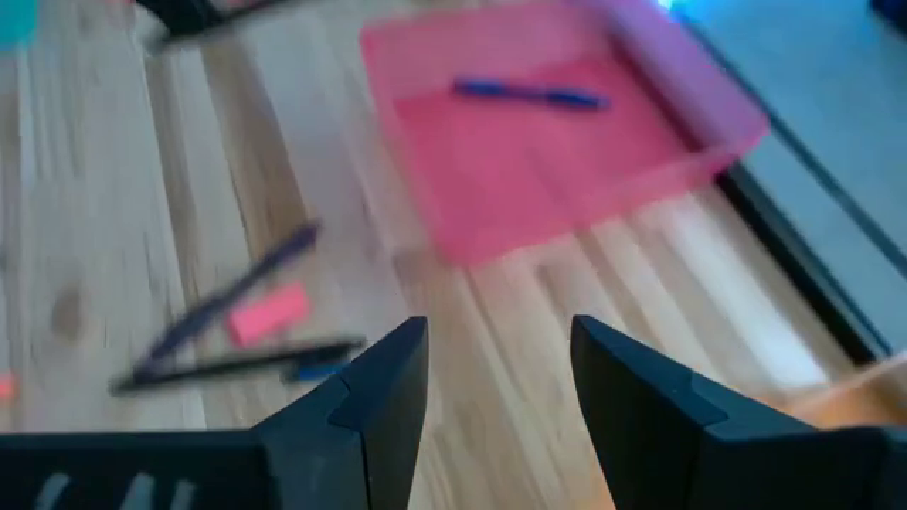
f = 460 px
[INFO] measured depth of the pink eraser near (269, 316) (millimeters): 289
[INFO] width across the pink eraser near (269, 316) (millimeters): 22
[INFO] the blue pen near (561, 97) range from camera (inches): 15.9
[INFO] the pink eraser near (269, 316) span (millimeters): 50
